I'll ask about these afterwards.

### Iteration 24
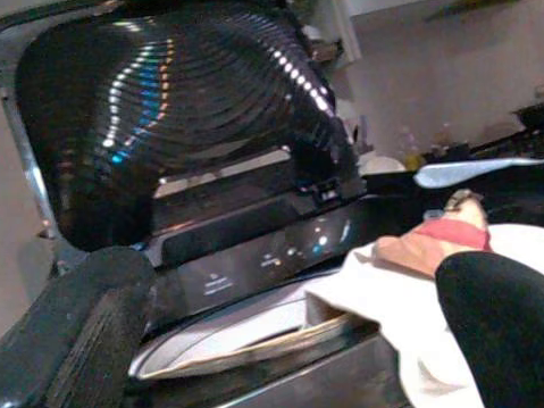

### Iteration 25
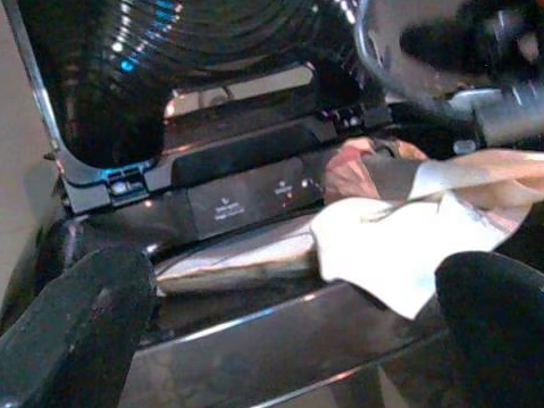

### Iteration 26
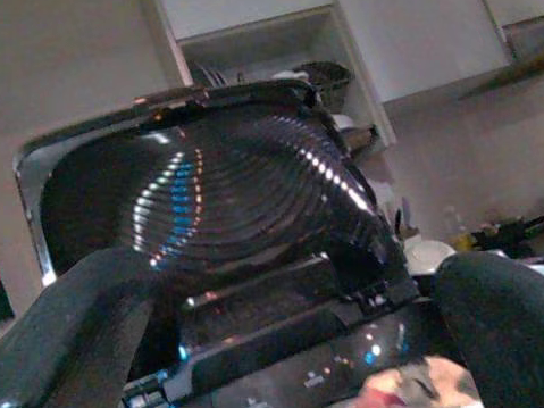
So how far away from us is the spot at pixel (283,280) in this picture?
The spot at pixel (283,280) appears at a camera distance of 64.7 cm.
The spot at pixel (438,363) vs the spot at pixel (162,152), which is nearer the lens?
Of the spot at pixel (438,363) and the spot at pixel (162,152), nearest the camera position is the spot at pixel (438,363).
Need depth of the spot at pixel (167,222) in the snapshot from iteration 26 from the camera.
The estimated depth of the spot at pixel (167,222) in the snapshot from iteration 26 from the camera is 60.6 cm.
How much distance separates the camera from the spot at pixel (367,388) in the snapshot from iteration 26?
Seen from the camera, the spot at pixel (367,388) in the snapshot from iteration 26 lies at a depth of 31.1 cm.
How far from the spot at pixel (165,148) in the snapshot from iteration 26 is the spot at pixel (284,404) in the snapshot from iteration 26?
A string stretched from the spot at pixel (284,404) in the snapshot from iteration 26 to the spot at pixel (165,148) in the snapshot from iteration 26 would measure 40.1 cm.
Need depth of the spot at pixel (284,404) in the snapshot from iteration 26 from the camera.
The range from the camera to the spot at pixel (284,404) in the snapshot from iteration 26 is 63.7 cm.
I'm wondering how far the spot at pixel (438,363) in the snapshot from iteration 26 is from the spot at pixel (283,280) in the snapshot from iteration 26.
The vector from the spot at pixel (283,280) in the snapshot from iteration 26 to the spot at pixel (438,363) in the snapshot from iteration 26 has a length of 30.0 cm.
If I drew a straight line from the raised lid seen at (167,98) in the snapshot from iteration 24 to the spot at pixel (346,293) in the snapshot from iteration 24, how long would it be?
A straight line from the raised lid seen at (167,98) in the snapshot from iteration 24 to the spot at pixel (346,293) in the snapshot from iteration 24 would be 42.2 cm long.
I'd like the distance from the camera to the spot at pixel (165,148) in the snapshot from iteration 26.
The spot at pixel (165,148) in the snapshot from iteration 26 sits 66.2 cm from the camera.
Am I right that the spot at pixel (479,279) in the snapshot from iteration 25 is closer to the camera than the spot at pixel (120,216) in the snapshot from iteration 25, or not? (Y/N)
Y
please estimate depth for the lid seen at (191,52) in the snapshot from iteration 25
The distance from the camera to the lid seen at (191,52) in the snapshot from iteration 25 is 59.6 cm.
